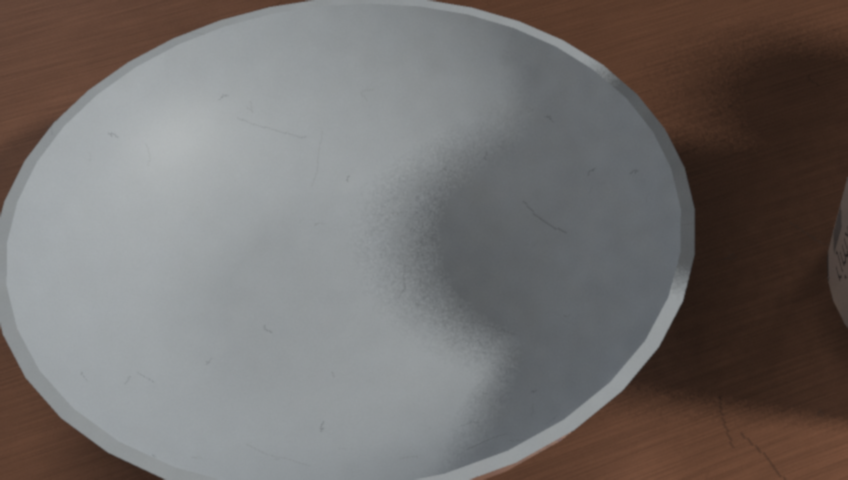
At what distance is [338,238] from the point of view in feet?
1.090

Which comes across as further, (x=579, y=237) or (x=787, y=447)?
(x=579, y=237)

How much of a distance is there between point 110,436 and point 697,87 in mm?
199

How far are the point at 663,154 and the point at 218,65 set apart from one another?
11.8 cm

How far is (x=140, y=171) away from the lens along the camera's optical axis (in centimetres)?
33.1

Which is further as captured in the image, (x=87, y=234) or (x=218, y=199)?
(x=218, y=199)

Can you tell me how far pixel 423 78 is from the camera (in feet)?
1.144

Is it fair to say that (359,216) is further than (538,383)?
Yes

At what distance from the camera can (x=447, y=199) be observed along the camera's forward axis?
13.40 inches

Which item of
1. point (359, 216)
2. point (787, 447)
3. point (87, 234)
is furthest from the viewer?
point (359, 216)

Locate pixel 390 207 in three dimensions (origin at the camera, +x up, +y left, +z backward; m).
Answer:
(0.008, 0.009, -0.339)

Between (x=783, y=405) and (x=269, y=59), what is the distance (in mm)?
156

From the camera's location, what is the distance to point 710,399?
0.299m

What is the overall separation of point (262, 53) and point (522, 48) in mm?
68

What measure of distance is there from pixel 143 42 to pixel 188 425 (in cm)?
15.2

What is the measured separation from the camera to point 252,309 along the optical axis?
31.7 cm

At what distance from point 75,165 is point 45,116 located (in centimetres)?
6.3

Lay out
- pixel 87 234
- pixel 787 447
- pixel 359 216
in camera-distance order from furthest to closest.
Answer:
pixel 359 216, pixel 87 234, pixel 787 447

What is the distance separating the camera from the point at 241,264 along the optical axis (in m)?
0.327

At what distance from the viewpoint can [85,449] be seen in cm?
29.6

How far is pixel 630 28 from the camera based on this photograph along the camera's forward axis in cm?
39.3

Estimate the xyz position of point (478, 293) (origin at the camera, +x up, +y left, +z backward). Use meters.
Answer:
(-0.013, -0.013, -0.318)

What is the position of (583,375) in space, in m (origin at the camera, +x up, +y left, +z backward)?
(-0.029, -0.034, -0.283)
